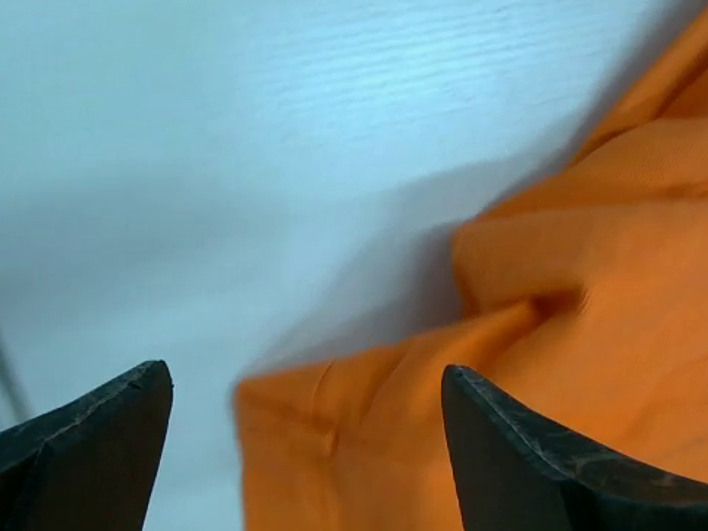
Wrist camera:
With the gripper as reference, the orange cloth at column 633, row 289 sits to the right.
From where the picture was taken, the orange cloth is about 21 centimetres away.
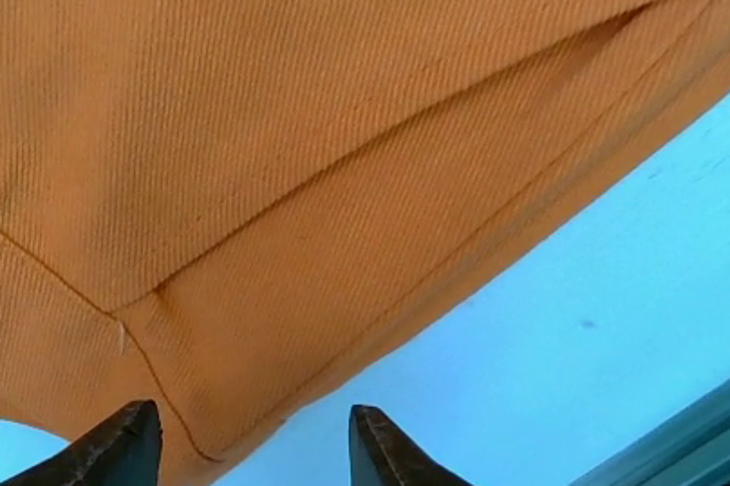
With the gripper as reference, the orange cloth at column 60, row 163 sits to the left.
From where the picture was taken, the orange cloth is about 16 centimetres away.
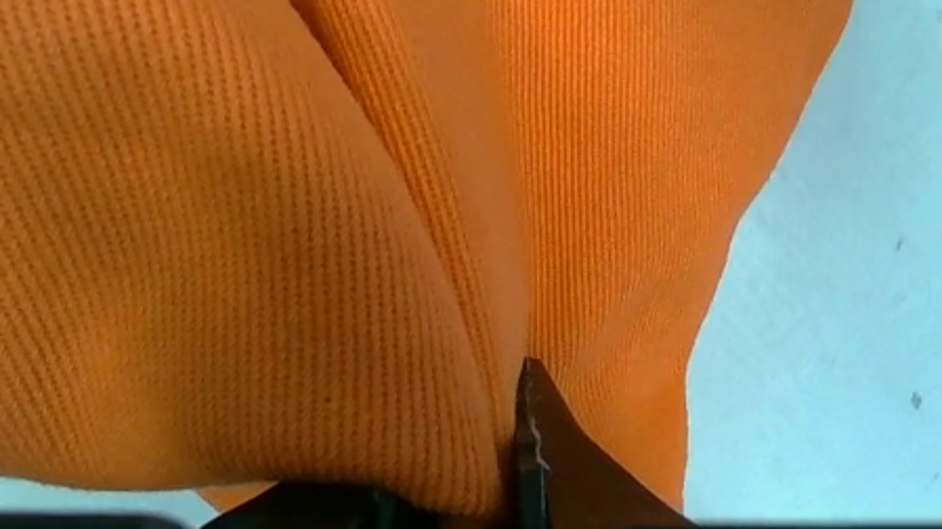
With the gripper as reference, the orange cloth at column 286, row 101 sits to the left.
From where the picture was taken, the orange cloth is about 8 centimetres away.
